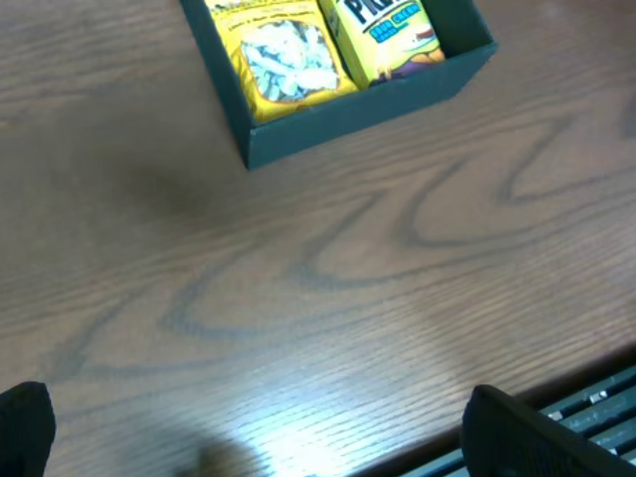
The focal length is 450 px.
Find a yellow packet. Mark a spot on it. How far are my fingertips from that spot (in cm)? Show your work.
Where the fingertips would meet: at (249, 409), depth ≈ 9.5 cm
Yellow packet: at (273, 29), depth ≈ 37.4 cm
Forward = object depth − fingertip depth = 37.4 − 9.5 = 27.9 cm
Right of the fingertips ≈ 1.7 cm
Down from the fingertips ≈ -21.8 cm
Straight-line distance = √(forward² + right² + down²) = √(27.9² + 1.7² + (-21.8)²) = 35.4 cm
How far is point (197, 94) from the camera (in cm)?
40.1
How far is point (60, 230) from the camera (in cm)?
37.5
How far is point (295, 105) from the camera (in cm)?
35.9
